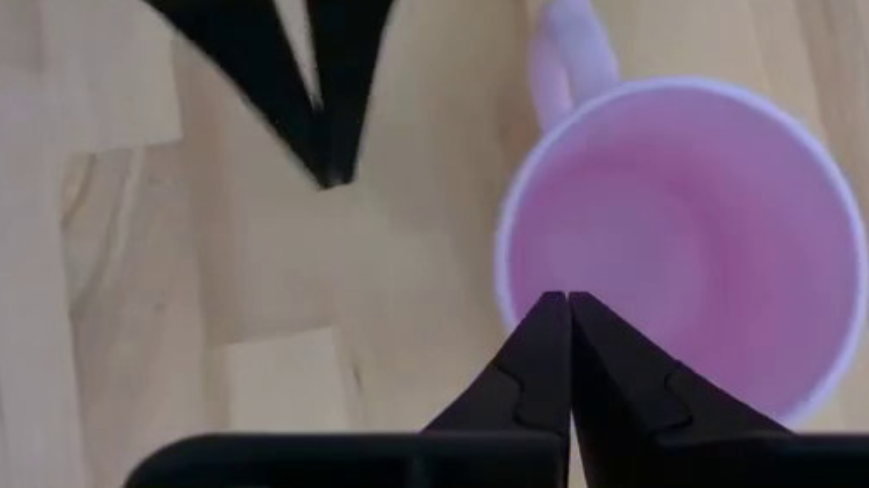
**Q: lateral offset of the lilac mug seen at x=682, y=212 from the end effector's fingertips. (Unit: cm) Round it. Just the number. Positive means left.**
-5

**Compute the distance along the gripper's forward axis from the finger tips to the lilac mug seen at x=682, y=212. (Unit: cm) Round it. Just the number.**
10

